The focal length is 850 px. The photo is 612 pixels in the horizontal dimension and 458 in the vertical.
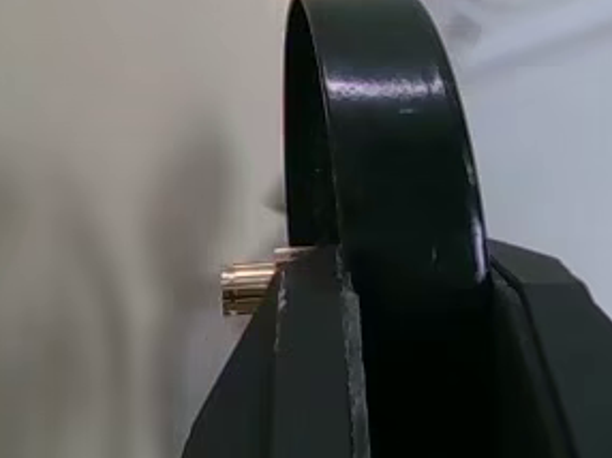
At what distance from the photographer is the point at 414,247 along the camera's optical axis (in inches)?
3.46

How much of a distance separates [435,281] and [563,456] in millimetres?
25

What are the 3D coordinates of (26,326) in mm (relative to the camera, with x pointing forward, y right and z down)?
(176, -58, 20)

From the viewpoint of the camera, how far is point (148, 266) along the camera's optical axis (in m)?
0.24

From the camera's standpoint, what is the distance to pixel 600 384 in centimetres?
7.1

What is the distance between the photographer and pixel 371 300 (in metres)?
0.09

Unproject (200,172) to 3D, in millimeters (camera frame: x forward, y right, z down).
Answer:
(283, -35, -19)

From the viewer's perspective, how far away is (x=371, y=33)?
105mm

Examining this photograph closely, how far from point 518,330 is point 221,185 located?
22.8 cm

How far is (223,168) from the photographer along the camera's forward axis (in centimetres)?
30.4

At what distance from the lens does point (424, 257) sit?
3.44 inches

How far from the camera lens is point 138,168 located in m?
0.24

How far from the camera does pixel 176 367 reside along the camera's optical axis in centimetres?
23.9

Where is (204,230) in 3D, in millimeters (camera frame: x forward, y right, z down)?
(276, -33, 0)
